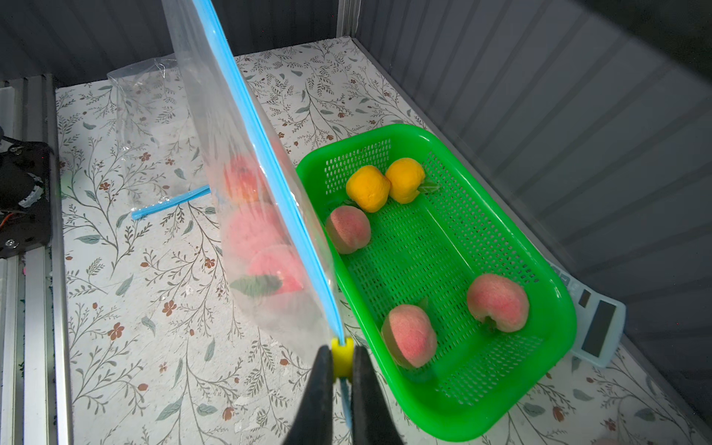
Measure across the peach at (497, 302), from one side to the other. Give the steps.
Physical size: about 5.5 cm
Edges: (491, 318), (508, 279)
Size in the image = sqrt((508 - 491)^2 + (318 - 279)^2) = 43 px
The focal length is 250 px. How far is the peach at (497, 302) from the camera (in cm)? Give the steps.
Depth = focal length * physical size / size in the image = 250 * 5.5 / 43 = 32.0 cm
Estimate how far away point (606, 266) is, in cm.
41.3
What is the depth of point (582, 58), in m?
0.351
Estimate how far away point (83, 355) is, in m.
0.315
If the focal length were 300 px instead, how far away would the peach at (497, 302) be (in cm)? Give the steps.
Depth = focal length * physical size / size in the image = 300 * 5.5 / 43 = 38.4 cm
